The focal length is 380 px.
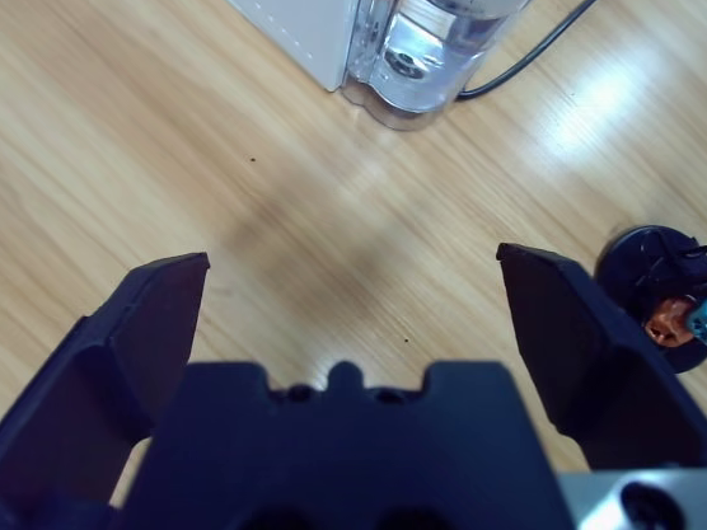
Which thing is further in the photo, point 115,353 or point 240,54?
point 240,54

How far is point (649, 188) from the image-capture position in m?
0.31

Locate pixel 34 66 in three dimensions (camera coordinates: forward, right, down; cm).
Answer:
(24.3, -21.1, -13.2)

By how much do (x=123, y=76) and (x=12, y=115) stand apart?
0.07 m

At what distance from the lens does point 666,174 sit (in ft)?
1.02

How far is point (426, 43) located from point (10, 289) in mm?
278

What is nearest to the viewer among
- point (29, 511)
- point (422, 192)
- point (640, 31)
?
point (29, 511)

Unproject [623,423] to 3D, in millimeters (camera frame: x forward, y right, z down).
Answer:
(73, 52, 31)

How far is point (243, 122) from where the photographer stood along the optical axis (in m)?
0.26

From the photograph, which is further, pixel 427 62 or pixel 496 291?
pixel 496 291

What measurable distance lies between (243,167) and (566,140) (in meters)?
0.25

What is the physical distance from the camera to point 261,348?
0.777 feet

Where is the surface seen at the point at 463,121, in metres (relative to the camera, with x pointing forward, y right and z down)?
(0.289, 0.083, -0.108)

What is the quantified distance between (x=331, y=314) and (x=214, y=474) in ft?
0.68

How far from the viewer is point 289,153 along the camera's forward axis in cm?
26.2

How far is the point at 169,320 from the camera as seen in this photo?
0.299 ft

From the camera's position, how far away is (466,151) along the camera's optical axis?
0.28 metres

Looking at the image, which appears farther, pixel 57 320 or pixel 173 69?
pixel 173 69

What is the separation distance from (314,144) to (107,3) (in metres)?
0.17

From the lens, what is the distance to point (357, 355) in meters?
0.25

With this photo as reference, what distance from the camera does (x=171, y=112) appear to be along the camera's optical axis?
25.3cm

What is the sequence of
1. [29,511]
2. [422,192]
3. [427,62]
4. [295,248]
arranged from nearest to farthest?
[29,511] → [427,62] → [295,248] → [422,192]

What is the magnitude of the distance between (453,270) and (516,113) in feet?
0.45
